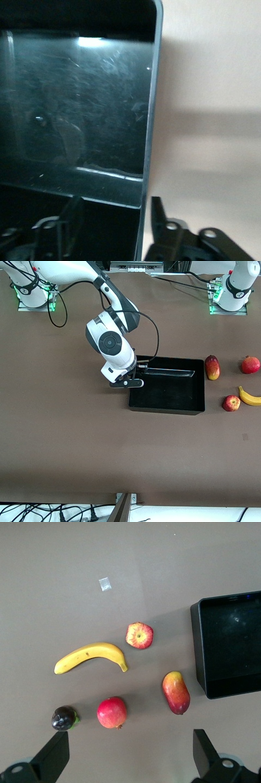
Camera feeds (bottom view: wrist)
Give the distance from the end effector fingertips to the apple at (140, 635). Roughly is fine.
0.36 m, roughly.
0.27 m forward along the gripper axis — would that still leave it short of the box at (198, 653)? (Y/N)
Y.
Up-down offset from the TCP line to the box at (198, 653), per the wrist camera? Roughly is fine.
Roughly 0.03 m up.
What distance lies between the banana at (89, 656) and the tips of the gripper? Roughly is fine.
Close to 0.39 m.
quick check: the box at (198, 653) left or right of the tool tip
Right, judging by the image.
